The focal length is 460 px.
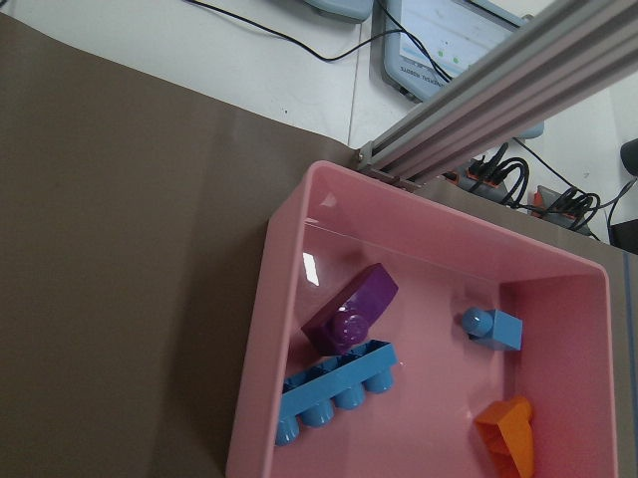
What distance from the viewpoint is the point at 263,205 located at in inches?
16.29

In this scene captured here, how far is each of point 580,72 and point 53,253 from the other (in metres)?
0.376

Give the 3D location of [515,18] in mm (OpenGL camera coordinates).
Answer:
(331, 377, -779)

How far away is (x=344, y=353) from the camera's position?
1.227 ft

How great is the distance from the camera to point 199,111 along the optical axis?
407mm

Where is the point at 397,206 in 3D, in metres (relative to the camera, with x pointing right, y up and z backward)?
(0.063, 0.029, -0.377)

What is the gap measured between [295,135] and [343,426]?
0.269m

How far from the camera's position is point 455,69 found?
0.689m

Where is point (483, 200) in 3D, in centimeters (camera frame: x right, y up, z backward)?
(19.3, 4.8, -54.4)

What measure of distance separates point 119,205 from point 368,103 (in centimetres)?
39.2

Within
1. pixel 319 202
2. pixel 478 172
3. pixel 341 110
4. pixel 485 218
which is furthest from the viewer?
pixel 478 172

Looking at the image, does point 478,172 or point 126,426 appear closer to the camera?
point 126,426

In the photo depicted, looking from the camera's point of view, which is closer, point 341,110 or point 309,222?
point 309,222

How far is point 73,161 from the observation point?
35.1cm

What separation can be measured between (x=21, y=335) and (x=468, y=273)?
40.9 cm

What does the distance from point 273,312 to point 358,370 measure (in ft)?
0.337

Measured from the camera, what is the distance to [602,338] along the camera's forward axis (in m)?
0.432

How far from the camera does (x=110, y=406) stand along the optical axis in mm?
326

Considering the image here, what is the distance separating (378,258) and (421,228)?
0.061m

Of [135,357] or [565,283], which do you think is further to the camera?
[565,283]

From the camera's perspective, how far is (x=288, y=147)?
43.8cm

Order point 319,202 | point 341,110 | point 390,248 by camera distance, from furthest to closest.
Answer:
point 341,110 > point 390,248 > point 319,202

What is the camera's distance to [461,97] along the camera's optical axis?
0.342 m
